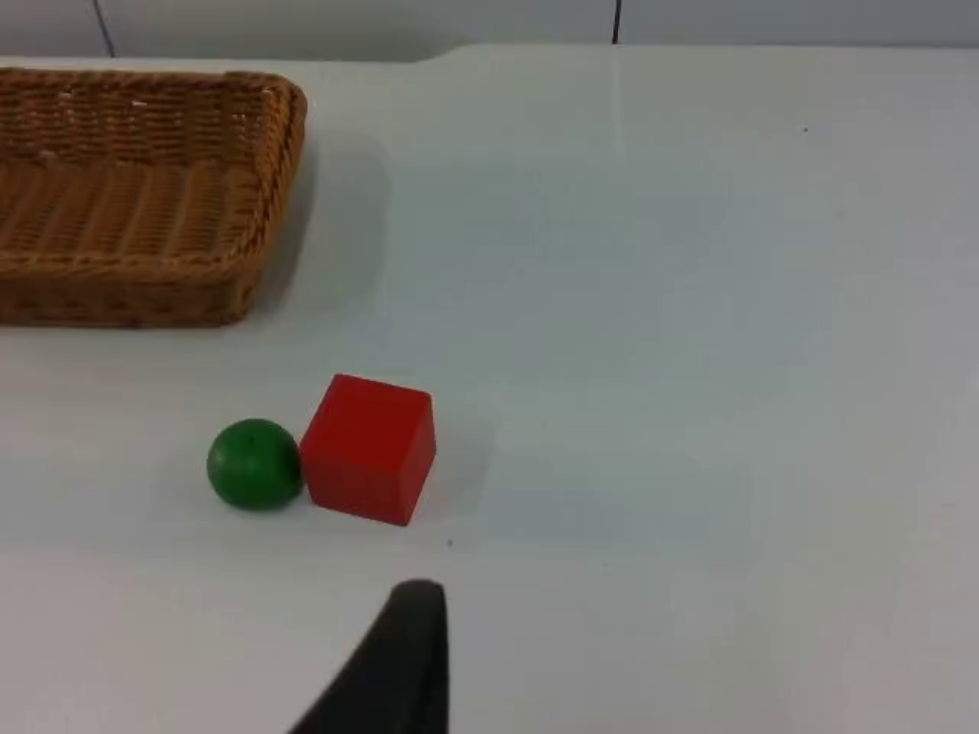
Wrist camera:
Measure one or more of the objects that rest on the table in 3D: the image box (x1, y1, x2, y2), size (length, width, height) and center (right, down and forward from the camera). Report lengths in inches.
1. red cube: [300, 375, 436, 526]; [2.0, 1.9, 1.9]; [-2.2, 1.7, 17.8] in
2. green ball: [207, 419, 301, 511]; [1.5, 1.5, 1.6]; [-4.3, 2.1, 17.6] in

